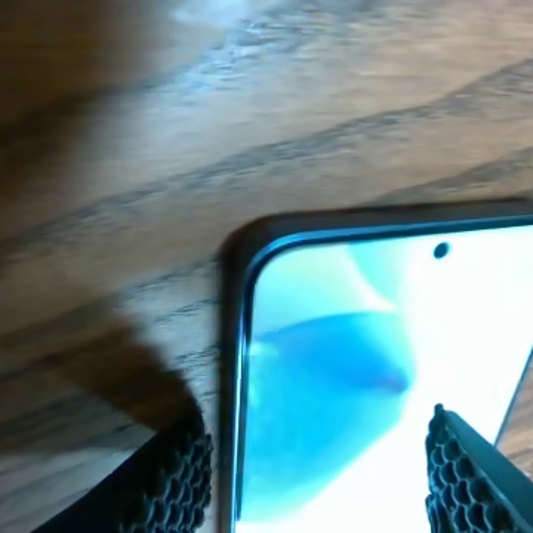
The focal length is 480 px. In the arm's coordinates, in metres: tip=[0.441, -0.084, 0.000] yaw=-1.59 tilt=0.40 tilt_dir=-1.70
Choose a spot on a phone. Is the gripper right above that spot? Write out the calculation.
Phone: at (388, 301)
Spot straight below the gripper: (295, 432)
Gap right in the image ≈ 0.018 m
Gap up in the image ≈ 0.027 m
Image right, in the arm's axes = (cos(yaw), sin(yaw)) = (cos(-1.59), sin(-1.59)) = (-0.019, -1.000)
Image up, in the arm's axes = (-sin(yaw), cos(yaw)) = (1.000, -0.019)
Move = gap right × image right + gap up × image up = 0.018 × (-0.019, -1.000) + 0.027 × (1.000, -0.019) = (0.027, -0.019) m
New position = tip + move = (0.441, -0.084) + (0.027, -0.019) = (0.468, -0.103) m
Length of the move = √(0.027² + (-0.019)²) = 0.033 m
Lined up (within 0.02 m)? 0.033 ≥ 0.02, so no
